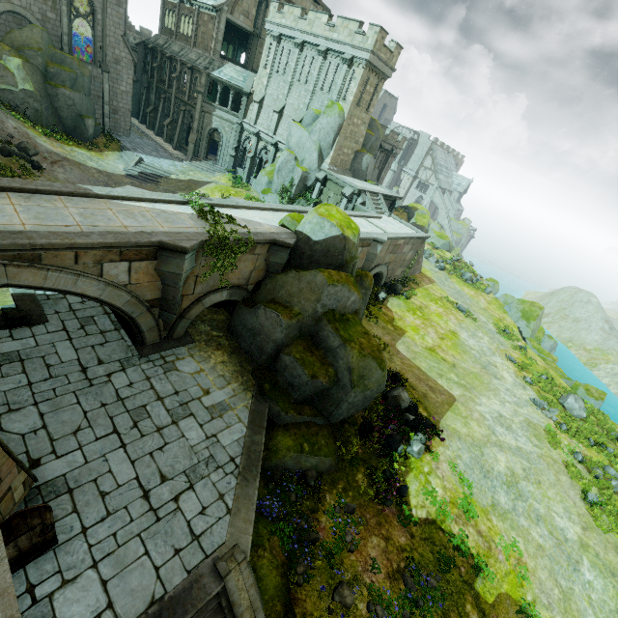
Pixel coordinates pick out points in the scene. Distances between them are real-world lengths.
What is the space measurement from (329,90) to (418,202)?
5225cm

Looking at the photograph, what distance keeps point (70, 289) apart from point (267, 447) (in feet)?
28.1

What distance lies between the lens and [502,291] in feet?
261

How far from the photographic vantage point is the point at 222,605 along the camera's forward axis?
777cm

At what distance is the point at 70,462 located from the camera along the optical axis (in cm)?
871

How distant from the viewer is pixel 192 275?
12.2m

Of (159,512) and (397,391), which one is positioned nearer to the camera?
(159,512)

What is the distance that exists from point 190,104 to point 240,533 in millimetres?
41106

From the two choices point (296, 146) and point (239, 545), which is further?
point (296, 146)

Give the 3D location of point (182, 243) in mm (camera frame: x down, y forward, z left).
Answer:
(-2240, 10617, 4330)

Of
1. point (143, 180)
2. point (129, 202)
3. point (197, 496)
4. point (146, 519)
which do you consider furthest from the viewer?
point (143, 180)

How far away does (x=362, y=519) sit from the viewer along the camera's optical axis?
11.3m

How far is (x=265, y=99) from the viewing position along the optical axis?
1298 inches

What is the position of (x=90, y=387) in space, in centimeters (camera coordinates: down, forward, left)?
(271, 1064, 753)

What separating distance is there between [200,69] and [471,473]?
42.7m

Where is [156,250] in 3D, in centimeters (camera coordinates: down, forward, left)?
(-199, 1052, 518)

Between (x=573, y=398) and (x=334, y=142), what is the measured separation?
90.2 ft

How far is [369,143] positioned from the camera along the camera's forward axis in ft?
103

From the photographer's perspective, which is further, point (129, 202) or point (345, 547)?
point (129, 202)

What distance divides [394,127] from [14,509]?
75.7 metres

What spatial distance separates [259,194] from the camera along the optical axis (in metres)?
32.9

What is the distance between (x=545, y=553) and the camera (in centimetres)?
1254

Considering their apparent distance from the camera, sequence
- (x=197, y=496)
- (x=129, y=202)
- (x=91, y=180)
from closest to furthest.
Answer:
(x=197, y=496) < (x=129, y=202) < (x=91, y=180)
